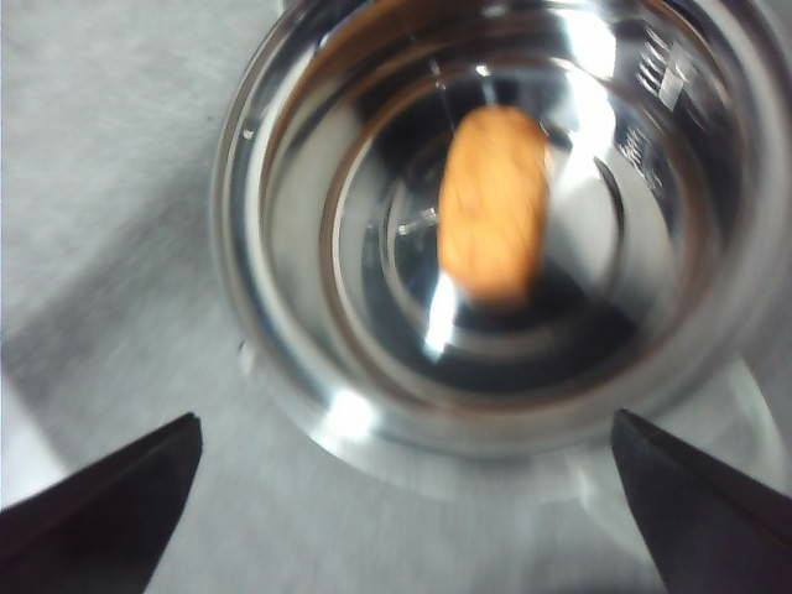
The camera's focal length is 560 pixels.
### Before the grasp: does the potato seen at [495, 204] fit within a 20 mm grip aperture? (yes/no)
no

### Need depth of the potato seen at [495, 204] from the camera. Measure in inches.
10.0 in

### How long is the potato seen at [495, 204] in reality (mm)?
98 mm

